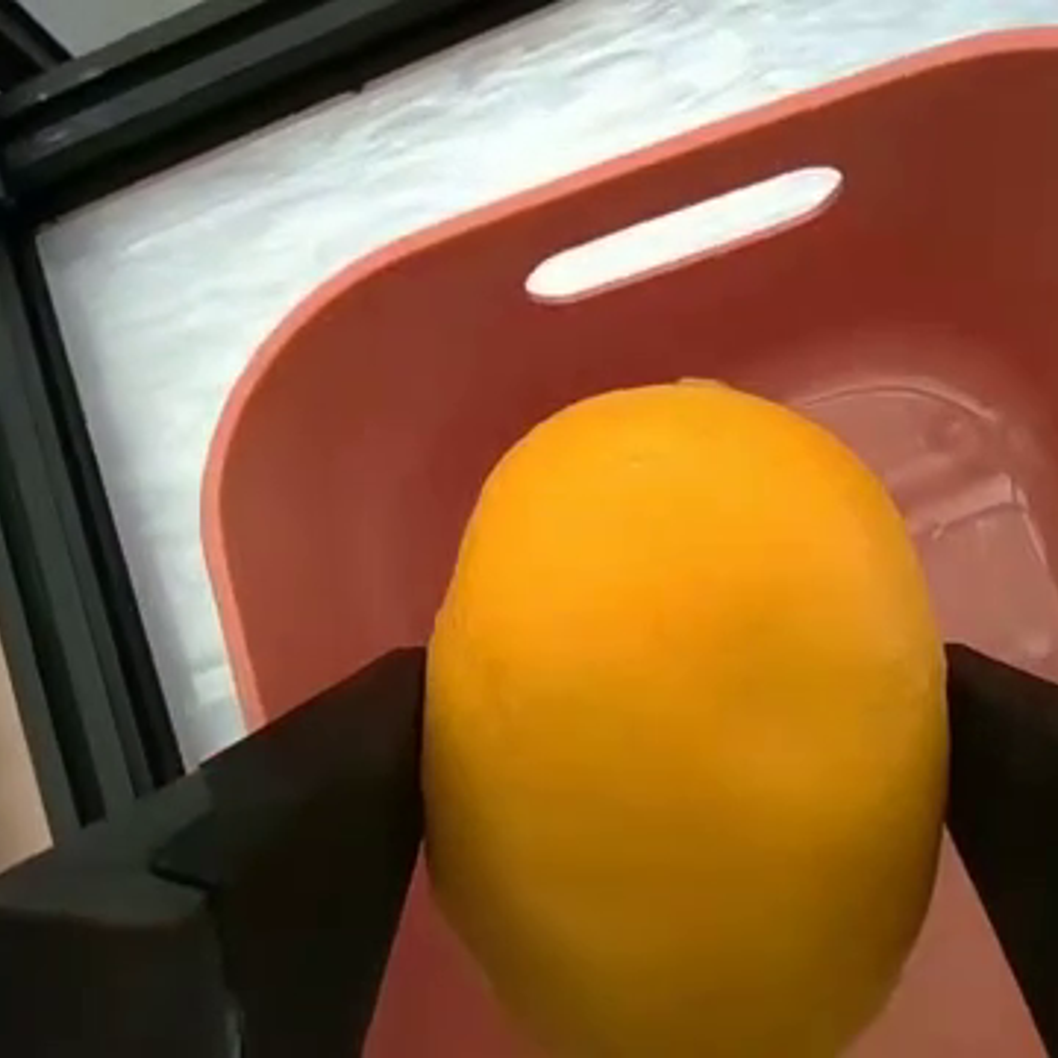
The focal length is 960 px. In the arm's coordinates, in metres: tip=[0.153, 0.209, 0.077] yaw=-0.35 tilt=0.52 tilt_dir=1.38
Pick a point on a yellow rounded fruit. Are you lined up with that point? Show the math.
Yellow rounded fruit: pixel (689, 718)
Spot straight below the gripper: (672, 704)
Error right in the picture ~ 0.001 m
Error up in the picture ~ -0.001 m
Picture right, in the arm's axes = (cos(yaw), sin(yaw)) = (cos(-0.35), sin(-0.35)) = (0.939, -0.343)
Picture up, in the arm's axes = (-sin(yaw), cos(yaw)) = (0.343, 0.939)
Move = error right * picture right + error up * picture up = 0.001 * (0.939, -0.343) + (-0.001) * (0.343, 0.939) = (0.001, -0.001) m
New position = tip + move = (0.153, 0.209) + (0.001, -0.001) = (0.154, 0.208) m
Distance to move = sqrt(0.001**2 + (-0.001)**2) = 0.001 m
Lined up (within 0.02 m)? 0.001 < 0.02, so yes
